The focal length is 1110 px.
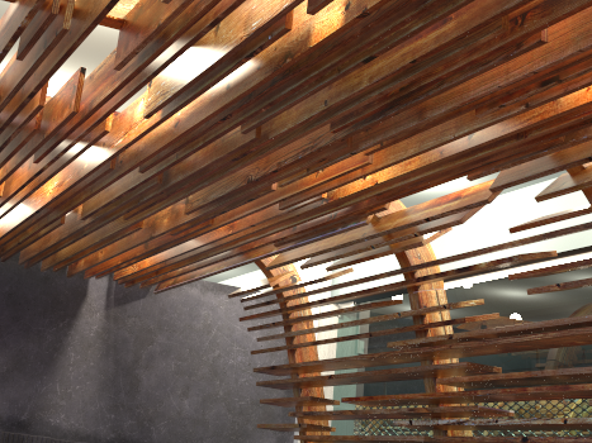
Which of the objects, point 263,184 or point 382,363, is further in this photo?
point 382,363

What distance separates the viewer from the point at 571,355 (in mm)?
7022

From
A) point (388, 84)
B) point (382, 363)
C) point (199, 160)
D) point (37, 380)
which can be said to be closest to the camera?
point (388, 84)

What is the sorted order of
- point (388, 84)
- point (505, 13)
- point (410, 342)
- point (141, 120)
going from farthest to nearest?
point (410, 342), point (141, 120), point (388, 84), point (505, 13)

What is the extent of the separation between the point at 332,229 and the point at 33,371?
10.9 ft

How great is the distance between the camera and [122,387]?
29.4 feet

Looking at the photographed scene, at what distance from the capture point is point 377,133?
4669 mm

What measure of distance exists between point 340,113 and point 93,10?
1139 mm

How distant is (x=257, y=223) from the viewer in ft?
21.1

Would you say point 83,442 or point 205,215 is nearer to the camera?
point 205,215

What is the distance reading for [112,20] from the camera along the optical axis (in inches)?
162

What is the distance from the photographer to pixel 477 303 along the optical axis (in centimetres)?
589

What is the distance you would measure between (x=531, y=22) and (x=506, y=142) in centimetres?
117

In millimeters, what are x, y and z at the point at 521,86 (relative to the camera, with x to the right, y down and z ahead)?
(788, -472, 3933)

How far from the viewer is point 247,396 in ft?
30.9

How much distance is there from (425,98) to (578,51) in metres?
0.70

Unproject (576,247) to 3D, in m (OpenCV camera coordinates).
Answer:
(1.67, 0.13, 6.97)

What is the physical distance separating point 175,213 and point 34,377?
266 centimetres

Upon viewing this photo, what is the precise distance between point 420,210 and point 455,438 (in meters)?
1.12

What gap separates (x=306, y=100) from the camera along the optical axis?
4.52 metres

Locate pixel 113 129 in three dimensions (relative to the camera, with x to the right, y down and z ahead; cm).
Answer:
(-88, -43, 533)

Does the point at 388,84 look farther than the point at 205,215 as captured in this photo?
No

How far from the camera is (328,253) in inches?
270
